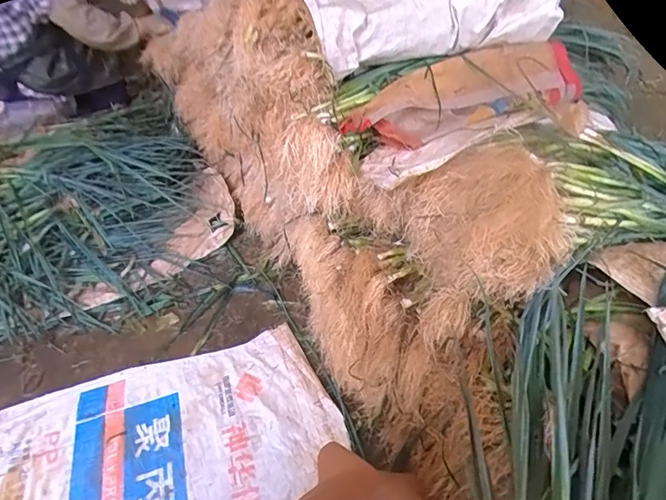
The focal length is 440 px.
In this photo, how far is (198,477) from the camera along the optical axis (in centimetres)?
85.2

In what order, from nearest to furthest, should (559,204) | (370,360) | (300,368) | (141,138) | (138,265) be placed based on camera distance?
1. (559,204)
2. (370,360)
3. (300,368)
4. (138,265)
5. (141,138)

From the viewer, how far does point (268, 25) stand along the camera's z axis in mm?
811

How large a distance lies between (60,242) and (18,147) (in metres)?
0.289

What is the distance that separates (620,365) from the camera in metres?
0.549

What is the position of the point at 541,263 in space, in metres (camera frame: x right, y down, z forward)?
(0.289, 0.018, 0.616)

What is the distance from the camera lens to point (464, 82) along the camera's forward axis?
0.879 m

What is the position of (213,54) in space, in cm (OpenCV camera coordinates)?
(-31.2, -51.0, 115.9)

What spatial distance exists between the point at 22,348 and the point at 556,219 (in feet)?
3.861

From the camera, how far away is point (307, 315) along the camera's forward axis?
1132mm

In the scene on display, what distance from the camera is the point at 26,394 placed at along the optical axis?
99.2cm

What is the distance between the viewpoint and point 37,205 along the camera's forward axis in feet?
3.991

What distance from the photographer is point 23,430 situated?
0.931m

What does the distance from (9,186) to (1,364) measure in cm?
46.6

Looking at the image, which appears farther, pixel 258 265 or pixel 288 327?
pixel 258 265

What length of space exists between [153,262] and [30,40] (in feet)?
2.121

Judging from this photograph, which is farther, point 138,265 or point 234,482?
point 138,265

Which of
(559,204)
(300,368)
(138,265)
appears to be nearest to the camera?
(559,204)

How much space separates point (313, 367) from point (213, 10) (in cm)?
91.8

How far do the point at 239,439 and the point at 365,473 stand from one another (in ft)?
1.593

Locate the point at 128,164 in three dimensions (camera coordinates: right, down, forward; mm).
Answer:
(-619, -258, 1346)

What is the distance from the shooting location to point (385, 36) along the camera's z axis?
0.839 meters

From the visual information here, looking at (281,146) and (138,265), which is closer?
(281,146)
